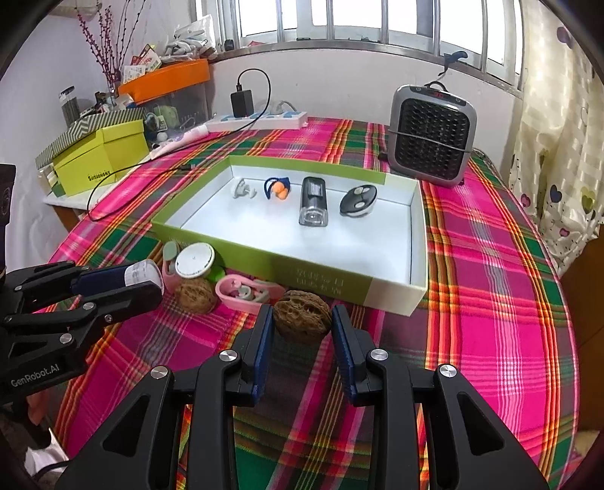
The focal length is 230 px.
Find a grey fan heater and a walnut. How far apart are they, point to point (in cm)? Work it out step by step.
Grey fan heater: at (433, 124), depth ≈ 22.3 cm
Walnut: at (301, 315), depth ≈ 10.5 cm
Offset across the image ≈ 25.2 cm
Depth offset = 22.3 − 10.5 = 11.8 cm
Distance = √(offset across the image² + depth offset²) = √(25.2² + 11.8²) = 27.8 cm
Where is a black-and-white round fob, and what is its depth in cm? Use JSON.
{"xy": [359, 199], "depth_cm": 22.3}
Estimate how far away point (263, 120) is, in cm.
44.7
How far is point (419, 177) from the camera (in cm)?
28.1
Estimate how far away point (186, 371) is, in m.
0.072
